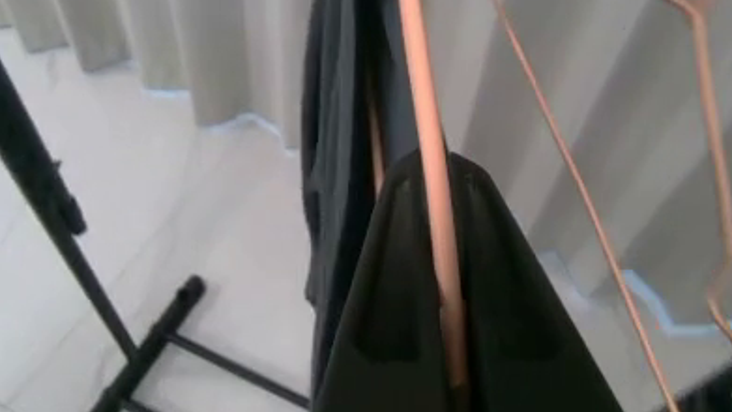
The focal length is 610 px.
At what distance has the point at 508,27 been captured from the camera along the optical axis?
0.97 metres

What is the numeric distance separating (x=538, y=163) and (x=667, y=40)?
0.35m

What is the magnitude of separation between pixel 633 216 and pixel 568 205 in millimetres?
124

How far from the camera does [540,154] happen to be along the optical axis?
1.15 meters

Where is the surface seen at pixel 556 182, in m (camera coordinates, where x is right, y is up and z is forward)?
(0.354, 0.044, 1.119)

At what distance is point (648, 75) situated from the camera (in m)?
0.92

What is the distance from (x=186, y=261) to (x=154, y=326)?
0.17m

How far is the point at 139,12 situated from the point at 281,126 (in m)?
0.41

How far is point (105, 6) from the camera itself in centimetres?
144.9

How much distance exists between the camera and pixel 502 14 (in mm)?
961

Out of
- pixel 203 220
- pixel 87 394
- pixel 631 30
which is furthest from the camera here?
pixel 203 220

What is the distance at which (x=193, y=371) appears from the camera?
1184 mm

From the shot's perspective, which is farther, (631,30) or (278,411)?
(278,411)

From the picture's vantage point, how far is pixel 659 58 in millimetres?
897

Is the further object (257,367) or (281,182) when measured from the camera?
(281,182)

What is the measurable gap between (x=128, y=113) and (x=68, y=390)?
69.6 cm

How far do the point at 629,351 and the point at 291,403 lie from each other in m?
0.71

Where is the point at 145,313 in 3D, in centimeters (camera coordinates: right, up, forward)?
(-44.6, -21.7, 124.3)

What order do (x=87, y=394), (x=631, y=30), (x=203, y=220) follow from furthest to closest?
(x=203, y=220), (x=87, y=394), (x=631, y=30)

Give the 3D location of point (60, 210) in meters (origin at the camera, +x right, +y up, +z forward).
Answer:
(-0.386, -0.005, 0.775)

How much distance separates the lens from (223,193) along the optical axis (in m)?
1.42

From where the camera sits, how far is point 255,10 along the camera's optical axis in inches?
49.02

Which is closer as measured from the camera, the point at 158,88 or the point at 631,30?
the point at 631,30
